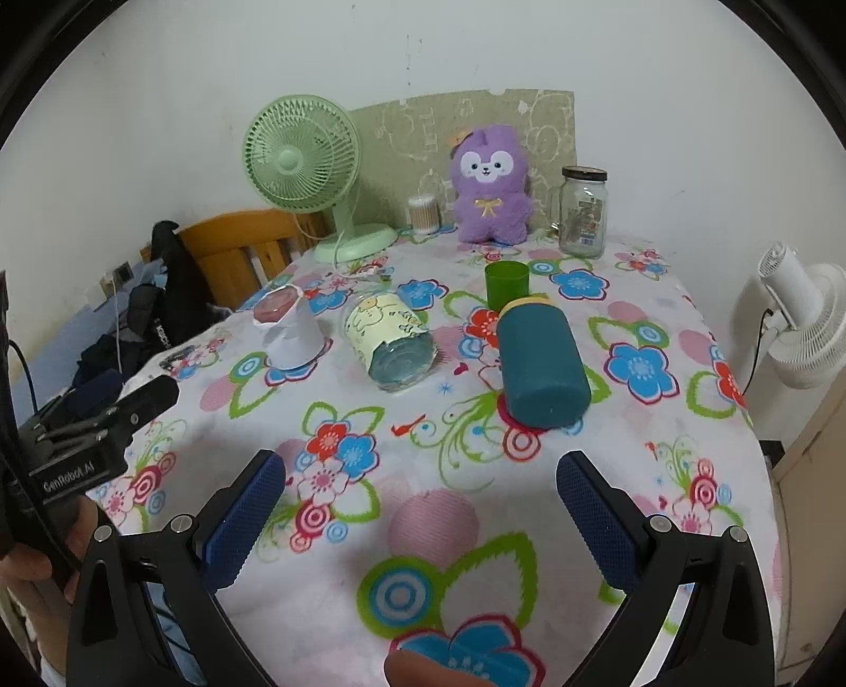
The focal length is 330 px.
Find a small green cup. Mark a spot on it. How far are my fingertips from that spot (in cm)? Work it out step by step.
Where the fingertips would meet: at (423, 450), depth ≈ 12.9 cm
Small green cup: at (506, 284), depth ≈ 33.7 cm
Forward = object depth − fingertip depth = 33.7 − 12.9 = 20.8 cm
Right of the fingertips ≈ 9.1 cm
Down from the fingertips ≈ -11.9 cm
Total distance = √(forward² + right² + down²) = √(20.8² + 9.1² + (-11.9)²) = 25.6 cm
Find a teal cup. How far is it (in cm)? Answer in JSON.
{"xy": [541, 366], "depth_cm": 21.6}
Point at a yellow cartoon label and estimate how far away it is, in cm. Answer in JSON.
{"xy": [377, 322], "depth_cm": 26.6}
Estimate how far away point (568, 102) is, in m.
0.40
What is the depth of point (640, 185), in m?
0.44
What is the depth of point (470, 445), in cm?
23.6
